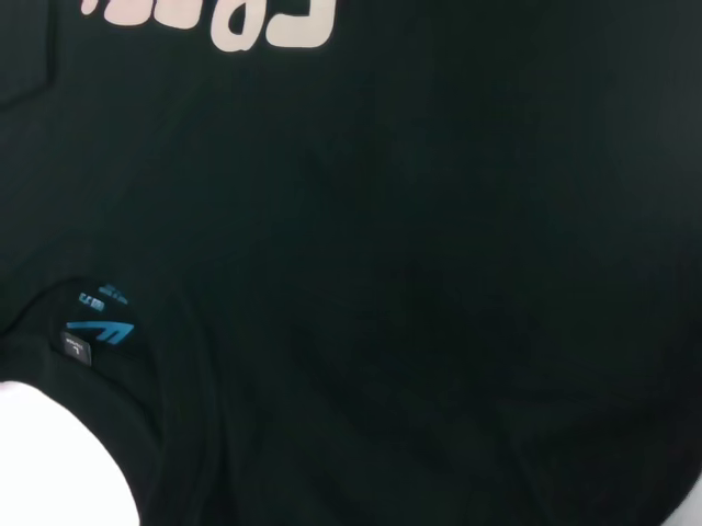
how much deeper in the frame is the label @ (97, 329) than the point at (477, 185)
I need it in centimetres.
Answer:
I'd say 9.2 centimeters.
what depth is the point at (136, 251) at
I need it in centimetres.
Answer:
Looks like 31.5 centimeters.
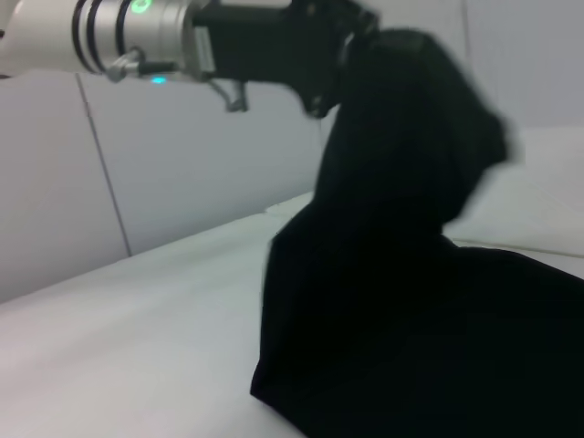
how much deeper in the frame is the point at (36, 142) than the fabric @ (411, 274)
I need it in centimetres.
Answer:
I'd say 29.3 centimeters.
what depth is the point at (88, 84) at
I need it in centimetres.
Answer:
Looks like 81.1 centimeters.
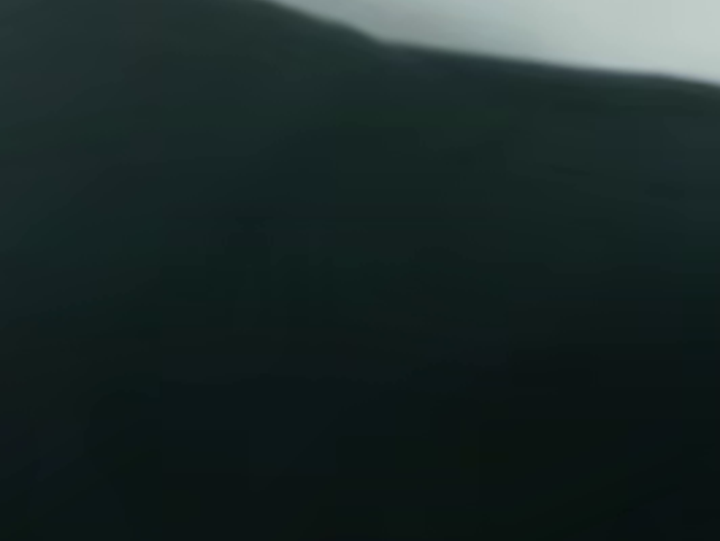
what depth is the point at (531, 33) at
I need it in centimetres.
Answer:
Looks like 30.0 centimeters.
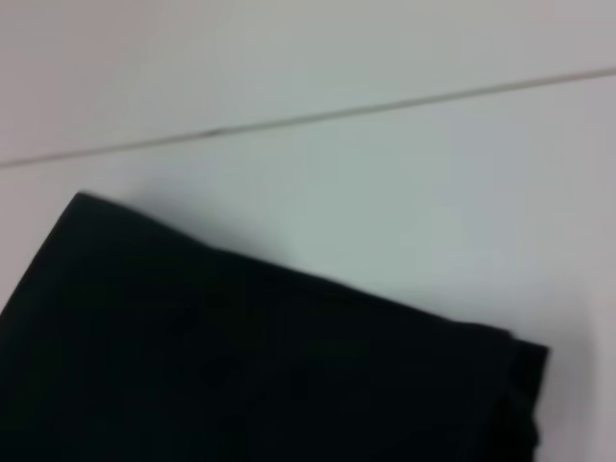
what depth is the point at (278, 165) at
I need it in centimetres.
Answer:
Looks like 33.6 centimeters.
